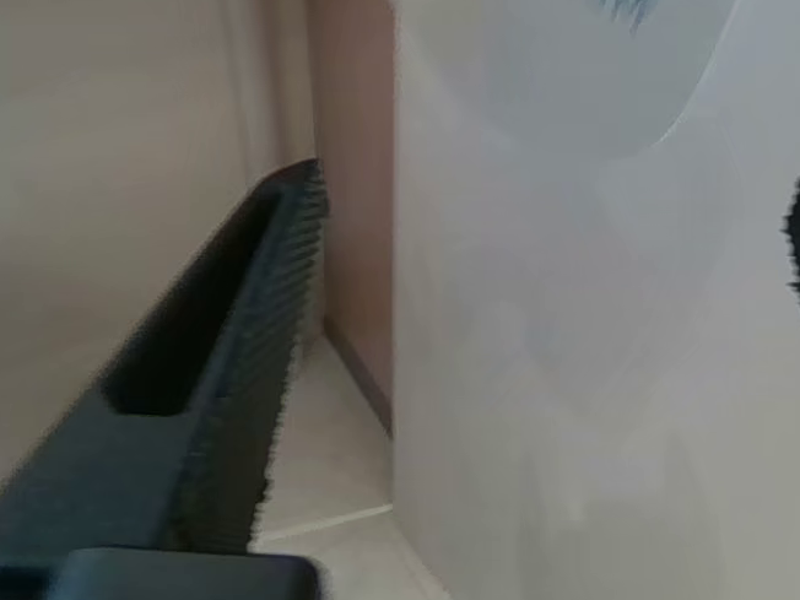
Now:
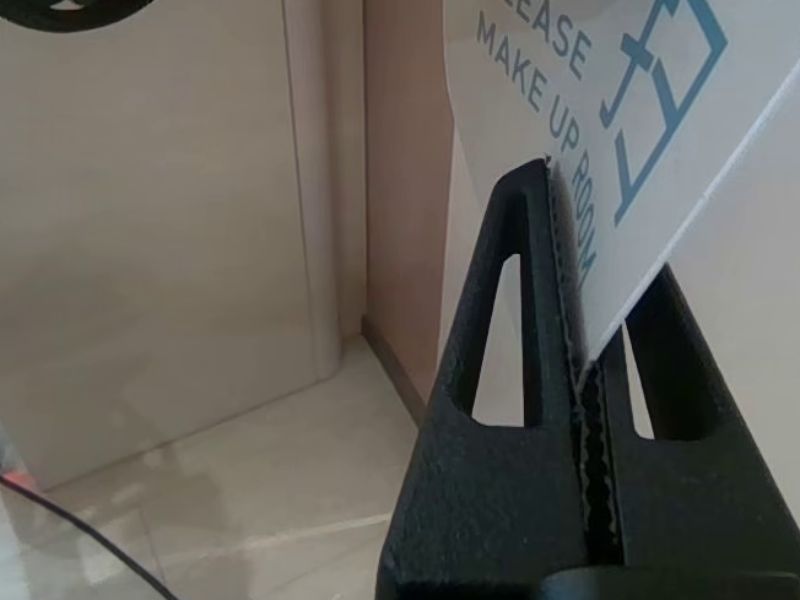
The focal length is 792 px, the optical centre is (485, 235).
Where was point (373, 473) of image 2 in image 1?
[340, 472]
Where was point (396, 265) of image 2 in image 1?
[354, 263]
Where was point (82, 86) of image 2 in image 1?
[19, 96]
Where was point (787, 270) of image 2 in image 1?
[718, 260]
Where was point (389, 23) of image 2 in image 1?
[333, 21]
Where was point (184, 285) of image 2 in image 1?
[138, 292]
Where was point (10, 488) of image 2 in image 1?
out of view
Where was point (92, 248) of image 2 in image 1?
[40, 260]
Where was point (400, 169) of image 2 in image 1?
[352, 168]
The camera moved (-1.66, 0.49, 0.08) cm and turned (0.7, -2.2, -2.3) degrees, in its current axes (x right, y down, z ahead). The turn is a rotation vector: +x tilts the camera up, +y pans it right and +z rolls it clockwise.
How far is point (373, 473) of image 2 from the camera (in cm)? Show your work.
Same point in image 1: (340, 472)
Lens distortion: small
With the camera's turn undone = (340, 472) rotated by (-0.7, 2.2, 2.3) degrees = (361, 476)
Disparity in x = 361 − 373 = -12 px
Pixels from centre = 361 − 485 = -124 px
Depth = (focal length × move right − pixels from centre × move ahead) ÷ disparity = (792 × (-1.66) − (-124) × 0.08) ÷ (-12) = (-1314.72 − (-9.92)) ÷ (-12) = -1304.8 ÷ (-12) = 108.7 cm
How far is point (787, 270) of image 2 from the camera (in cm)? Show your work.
Same point in image 1: (718, 260)
Lens distortion: small
With the camera's turn undone = (718, 260) rotated by (-0.7, 2.2, 2.3) degrees = (750, 280)
Disparity in x = 750 − 787 = -37 px
Pixels from centre = 750 − 485 = 265 px
Depth = (focal length × move right − pixels from centre × move ahead) ÷ disparity = (792 × (-1.66) − 265 × 0.08) ÷ (-37) = (-1314.72 − 21.2) ÷ (-37) = -1335.92 ÷ (-37) = 36.1 cm
